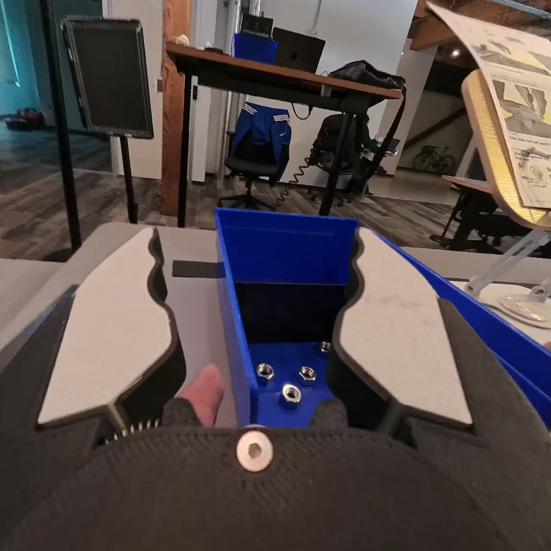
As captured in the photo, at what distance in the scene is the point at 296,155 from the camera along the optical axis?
4.523 m

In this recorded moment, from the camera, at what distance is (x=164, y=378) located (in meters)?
0.070

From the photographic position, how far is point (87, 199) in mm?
2635

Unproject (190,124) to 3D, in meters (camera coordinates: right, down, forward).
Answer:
(-1.083, -1.919, 3.424)

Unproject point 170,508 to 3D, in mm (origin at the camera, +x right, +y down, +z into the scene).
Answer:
(-16, 34, 45)

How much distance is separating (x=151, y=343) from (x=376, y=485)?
0.177 ft

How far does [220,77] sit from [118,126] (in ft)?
2.249

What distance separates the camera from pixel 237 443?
0.053 meters

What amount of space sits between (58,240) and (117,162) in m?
2.069

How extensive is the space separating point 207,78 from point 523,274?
1442 mm

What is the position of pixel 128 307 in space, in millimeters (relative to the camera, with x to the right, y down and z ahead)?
(-42, 9, 80)

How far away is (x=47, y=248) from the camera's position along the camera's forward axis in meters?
1.774

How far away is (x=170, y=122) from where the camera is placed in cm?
223.9

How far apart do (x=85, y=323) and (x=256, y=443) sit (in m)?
0.054

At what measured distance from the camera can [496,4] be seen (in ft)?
14.630

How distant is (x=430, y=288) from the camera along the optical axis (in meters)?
0.093

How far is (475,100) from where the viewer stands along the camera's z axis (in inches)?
14.65

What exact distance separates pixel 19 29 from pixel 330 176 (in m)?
5.380
